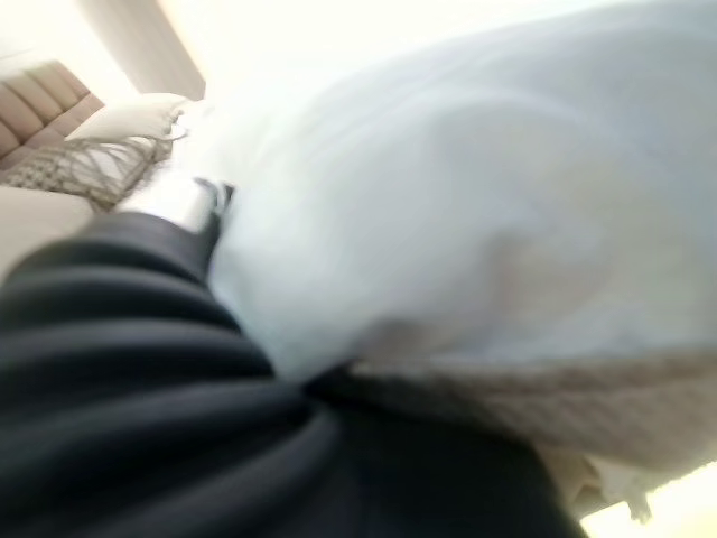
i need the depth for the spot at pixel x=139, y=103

1283mm

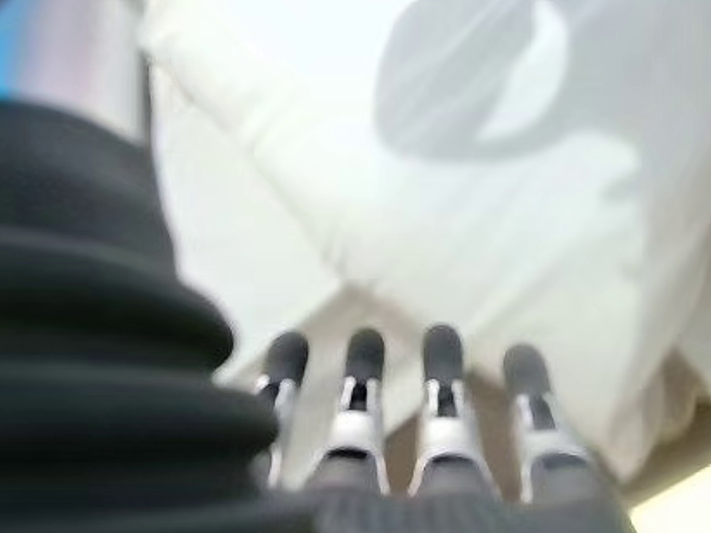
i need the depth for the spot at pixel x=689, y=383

301mm

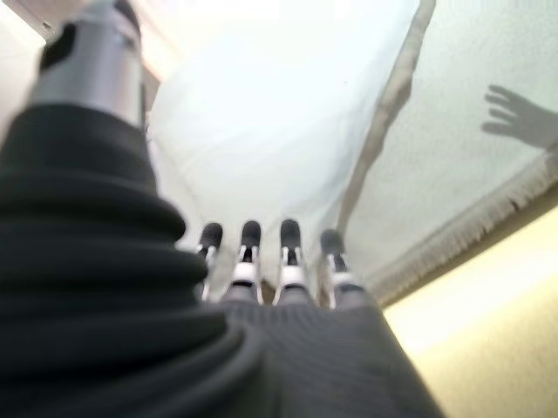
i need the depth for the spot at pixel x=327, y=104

432mm

